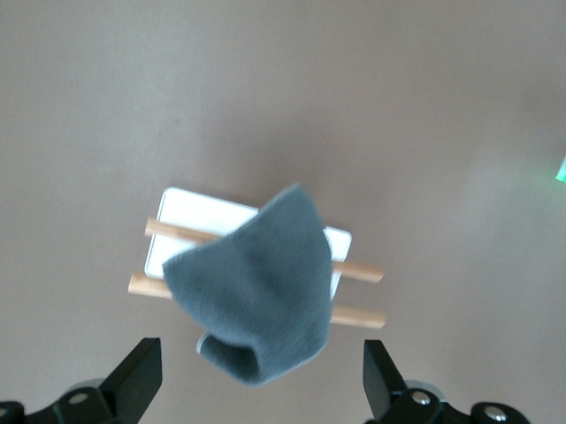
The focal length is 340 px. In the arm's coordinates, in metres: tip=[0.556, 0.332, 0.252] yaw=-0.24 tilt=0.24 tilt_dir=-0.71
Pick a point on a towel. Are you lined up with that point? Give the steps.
Towel: at (254, 286)
Going straight down, the gripper lands at: (247, 287)
Error right in the picture ≈ 0.004 m
Error up in the picture ≈ -0.001 m
Picture right, in the arm's axes = (cos(yaw), sin(yaw)) = (cos(-0.24), sin(-0.24)) = (0.971, -0.238)
Picture up, in the arm's axes = (-sin(yaw), cos(yaw)) = (0.238, 0.971)
Move = error right * picture right + error up * picture up = 0.004 * (0.971, -0.238) + (-0.001) * (0.238, 0.971) = (0.004, -0.002) m
New position = tip + move = (0.556, 0.332) + (0.004, -0.002) = (0.560, 0.330) m
Distance to move = sqrt(0.004^2 + (-0.002)^2) = 0.004 m
Lined up (within 0.02 m)? 0.004 < 0.02, so yes
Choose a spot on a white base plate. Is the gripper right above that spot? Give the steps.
White base plate: at (183, 208)
Going straight down, the gripper lands at: (247, 287)
Error right in the picture ≈ -0.052 m
Error up in the picture ≈ 0.027 m
Picture right, in the arm's axes = (cos(yaw), sin(yaw)) = (cos(-0.24), sin(-0.24)) = (0.971, -0.238)
Picture up, in the arm's axes = (-sin(yaw), cos(yaw)) = (0.238, 0.971)
Move = error right * picture right + error up * picture up = -0.052 * (0.971, -0.238) + 0.027 * (0.238, 0.971) = (-0.044, 0.039) m
New position = tip + move = (0.556, 0.332) + (-0.044, 0.039) = (0.512, 0.371) m
Distance to move = sqrt((-0.044)^2 + 0.039^2) = 0.059 m
Lined up (within 0.02 m)? 0.059 >= 0.02, so no
